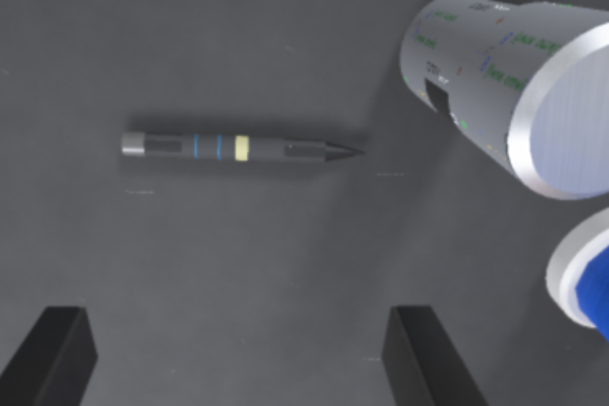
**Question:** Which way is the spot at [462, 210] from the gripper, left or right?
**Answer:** Right.

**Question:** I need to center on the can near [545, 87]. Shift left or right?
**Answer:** Right.

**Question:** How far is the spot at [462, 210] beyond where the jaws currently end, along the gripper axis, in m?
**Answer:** 0.179 m.

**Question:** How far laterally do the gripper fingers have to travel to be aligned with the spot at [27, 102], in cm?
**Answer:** 12.3 cm left.

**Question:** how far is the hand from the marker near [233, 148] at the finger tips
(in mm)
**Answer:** 166 mm.

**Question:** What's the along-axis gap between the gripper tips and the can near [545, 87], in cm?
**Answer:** 4.6 cm.

